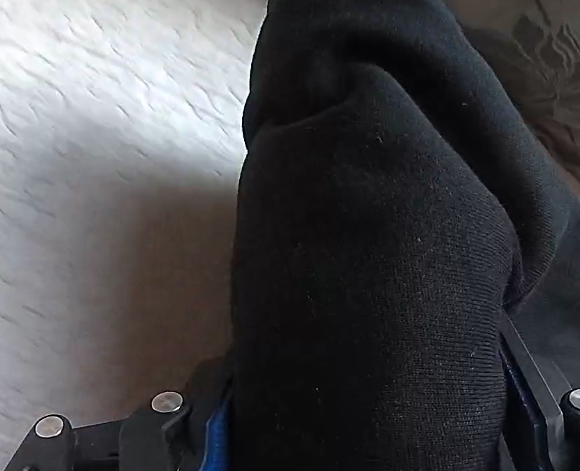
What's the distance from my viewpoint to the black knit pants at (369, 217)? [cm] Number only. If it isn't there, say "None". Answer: 8
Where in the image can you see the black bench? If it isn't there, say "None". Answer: None
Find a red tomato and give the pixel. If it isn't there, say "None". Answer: None
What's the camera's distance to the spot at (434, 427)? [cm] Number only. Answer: 7
